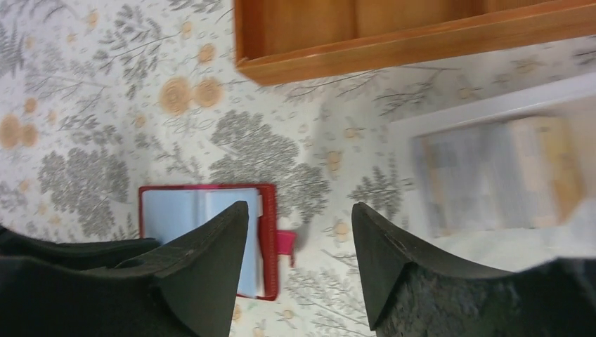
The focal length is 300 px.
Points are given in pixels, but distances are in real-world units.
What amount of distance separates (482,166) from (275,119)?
17.2 cm

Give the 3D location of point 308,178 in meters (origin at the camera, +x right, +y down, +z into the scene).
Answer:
(0.006, 0.006, 0.263)

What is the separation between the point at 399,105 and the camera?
0.779ft

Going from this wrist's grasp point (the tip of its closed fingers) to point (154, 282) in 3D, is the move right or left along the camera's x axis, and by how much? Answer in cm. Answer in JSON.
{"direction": "left", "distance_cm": 2.7}

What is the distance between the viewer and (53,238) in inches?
14.78

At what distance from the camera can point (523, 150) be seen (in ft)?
0.482

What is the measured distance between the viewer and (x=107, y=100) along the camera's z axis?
0.342 metres

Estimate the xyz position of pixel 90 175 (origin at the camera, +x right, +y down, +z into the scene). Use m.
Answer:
(-0.247, 0.005, 0.353)

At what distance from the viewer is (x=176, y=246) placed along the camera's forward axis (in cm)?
9.0

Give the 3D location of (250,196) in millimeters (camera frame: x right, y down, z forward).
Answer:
(-46, 22, 278)

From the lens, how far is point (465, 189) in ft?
0.506

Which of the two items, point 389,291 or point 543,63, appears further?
point 543,63

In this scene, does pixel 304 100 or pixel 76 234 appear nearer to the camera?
pixel 304 100

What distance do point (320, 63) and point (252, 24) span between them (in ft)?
0.237

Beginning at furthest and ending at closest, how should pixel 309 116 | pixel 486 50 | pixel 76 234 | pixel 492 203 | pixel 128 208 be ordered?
pixel 76 234
pixel 128 208
pixel 309 116
pixel 486 50
pixel 492 203

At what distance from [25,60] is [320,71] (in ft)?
1.337

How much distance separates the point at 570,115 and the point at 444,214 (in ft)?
0.422

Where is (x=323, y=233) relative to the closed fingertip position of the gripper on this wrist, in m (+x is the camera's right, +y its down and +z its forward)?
(0.020, 0.034, 0.110)

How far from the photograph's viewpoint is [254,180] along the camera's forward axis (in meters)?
0.280

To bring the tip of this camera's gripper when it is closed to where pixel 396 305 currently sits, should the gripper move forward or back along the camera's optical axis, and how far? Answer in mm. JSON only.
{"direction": "back", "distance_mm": 69}

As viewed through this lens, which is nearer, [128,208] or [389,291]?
[389,291]

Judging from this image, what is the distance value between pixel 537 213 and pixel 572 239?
0.093 metres

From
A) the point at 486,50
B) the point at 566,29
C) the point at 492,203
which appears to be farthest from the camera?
the point at 486,50

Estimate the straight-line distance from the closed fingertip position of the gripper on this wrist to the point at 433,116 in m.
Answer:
0.085

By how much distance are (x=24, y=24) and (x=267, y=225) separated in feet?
1.392

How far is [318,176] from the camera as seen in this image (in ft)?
0.854

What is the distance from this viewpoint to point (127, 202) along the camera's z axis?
333mm
